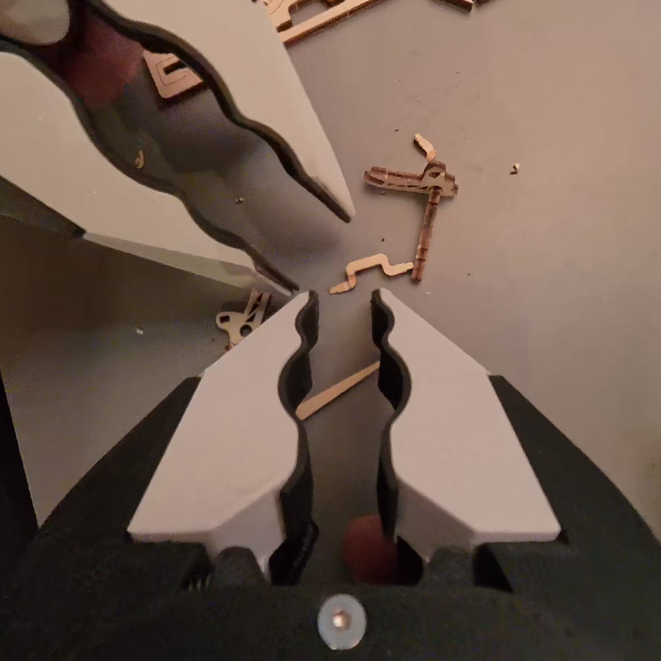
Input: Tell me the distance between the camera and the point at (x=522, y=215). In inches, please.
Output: It's 6.1 inches away.
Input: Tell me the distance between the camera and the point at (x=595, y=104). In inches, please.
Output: Approximately 6.1 inches.
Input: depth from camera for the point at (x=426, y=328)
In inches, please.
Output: The point at (x=426, y=328) sits about 4.4 inches away.
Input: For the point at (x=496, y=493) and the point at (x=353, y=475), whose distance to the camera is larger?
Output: That would be the point at (x=353, y=475).
